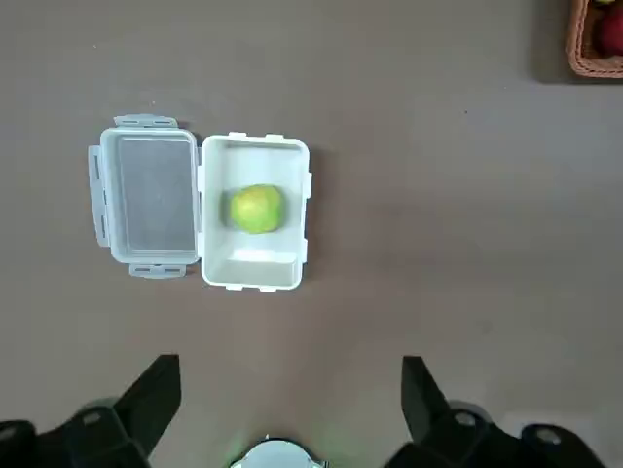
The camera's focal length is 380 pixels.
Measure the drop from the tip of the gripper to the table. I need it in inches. 19.7 inches
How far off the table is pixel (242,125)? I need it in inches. 0.0 inches
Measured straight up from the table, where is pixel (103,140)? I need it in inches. 0.9 inches
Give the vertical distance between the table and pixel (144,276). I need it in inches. 1.2 inches
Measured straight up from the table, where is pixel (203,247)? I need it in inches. 3.9 inches
